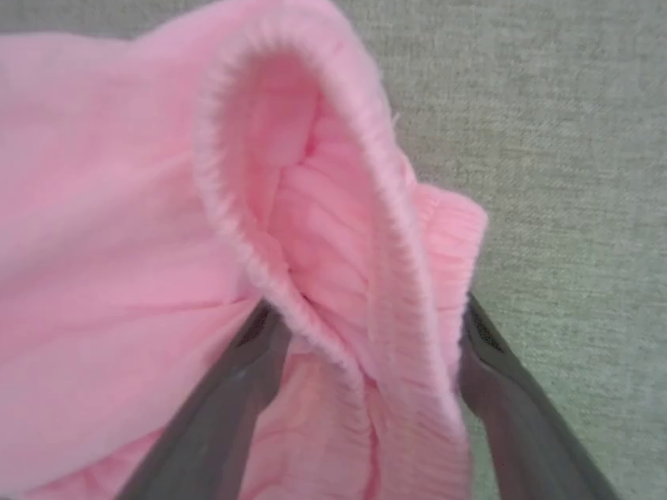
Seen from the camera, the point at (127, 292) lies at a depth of 10 cm.
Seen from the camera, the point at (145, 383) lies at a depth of 10 cm.
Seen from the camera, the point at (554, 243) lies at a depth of 9 cm.
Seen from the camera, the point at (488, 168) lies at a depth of 9 cm.
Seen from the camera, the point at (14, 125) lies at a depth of 10 cm.
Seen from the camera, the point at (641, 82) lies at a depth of 9 cm.
